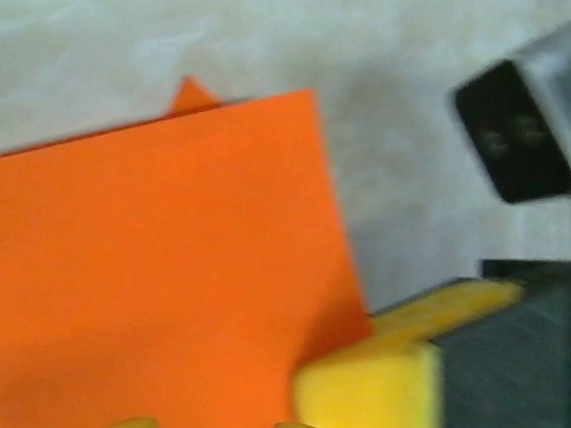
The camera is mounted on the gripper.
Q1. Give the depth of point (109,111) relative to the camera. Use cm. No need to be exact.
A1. 13 cm

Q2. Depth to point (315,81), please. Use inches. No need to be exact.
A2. 7 in

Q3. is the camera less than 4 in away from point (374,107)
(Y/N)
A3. N

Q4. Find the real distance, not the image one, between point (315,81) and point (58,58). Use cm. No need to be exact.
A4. 9 cm

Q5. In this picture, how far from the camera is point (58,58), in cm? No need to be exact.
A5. 12 cm

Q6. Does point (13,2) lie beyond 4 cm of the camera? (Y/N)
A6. Y

